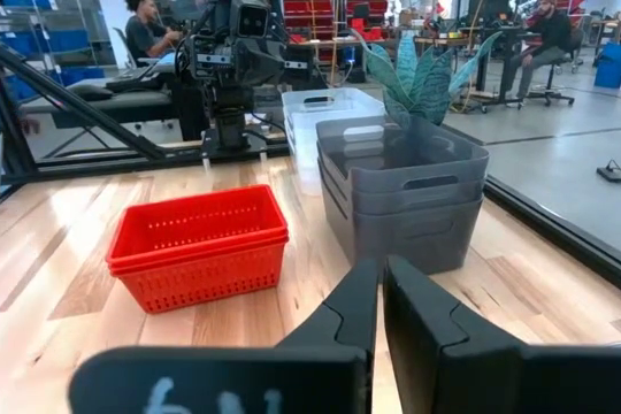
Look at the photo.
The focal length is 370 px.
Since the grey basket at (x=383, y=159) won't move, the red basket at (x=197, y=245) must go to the right in the image to meet it.
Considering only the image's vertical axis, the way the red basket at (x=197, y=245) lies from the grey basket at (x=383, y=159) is down.
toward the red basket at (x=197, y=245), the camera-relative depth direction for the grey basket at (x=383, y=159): closer
